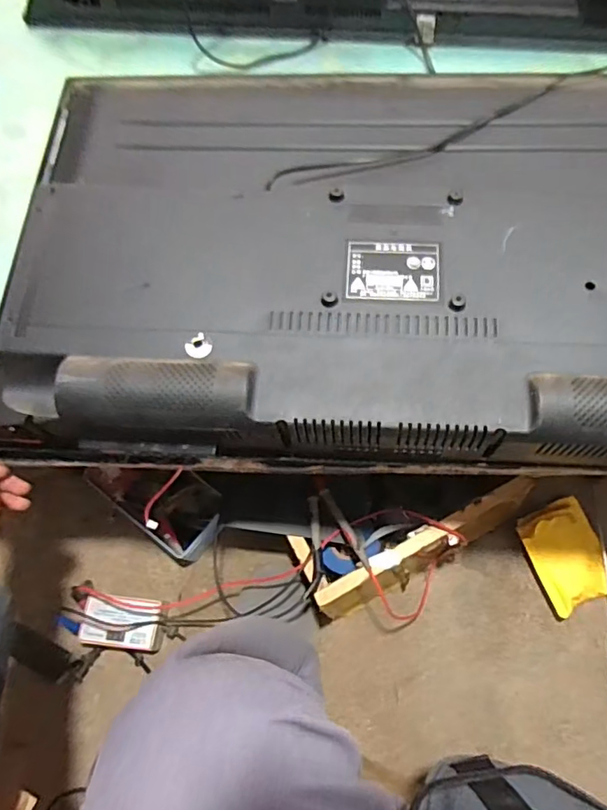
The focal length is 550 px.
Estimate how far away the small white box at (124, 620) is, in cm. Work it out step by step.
Opposite edges: (81, 620), (159, 629)
Actual size ~ 9.7 cm
Size in the image = sqrt((159 - 81)**2 + (629 - 620)**2) = 79 px
Distance from the camera = focal length * actual size / size in the image = 550 * 9.7 / 79 = 67.5 cm
